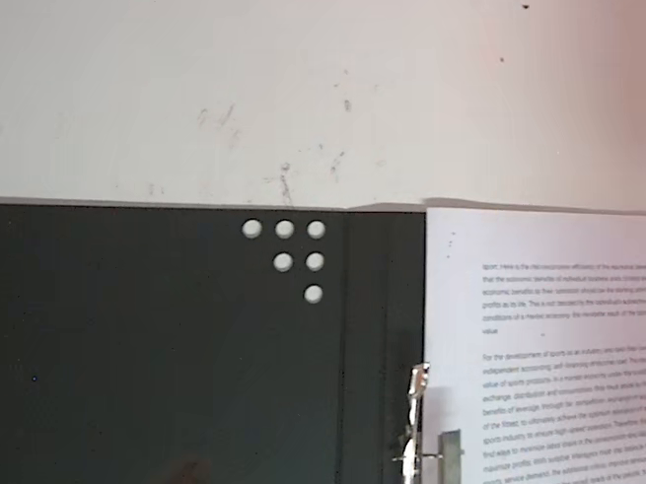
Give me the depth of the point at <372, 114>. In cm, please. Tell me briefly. From the lens, the point at <372, 114> is about 36.4 centimeters away.
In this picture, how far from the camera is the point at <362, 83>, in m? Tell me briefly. The point at <362, 83> appears at a camera distance of 0.364 meters.
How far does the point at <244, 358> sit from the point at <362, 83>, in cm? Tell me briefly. The point at <244, 358> lies at a distance from the point at <362, 83> of about 14.0 centimeters.
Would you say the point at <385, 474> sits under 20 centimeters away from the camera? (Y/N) N
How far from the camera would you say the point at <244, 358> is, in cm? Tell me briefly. The estimated depth of the point at <244, 358> from the camera is 34.8 centimeters.
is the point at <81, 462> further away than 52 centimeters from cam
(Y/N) N
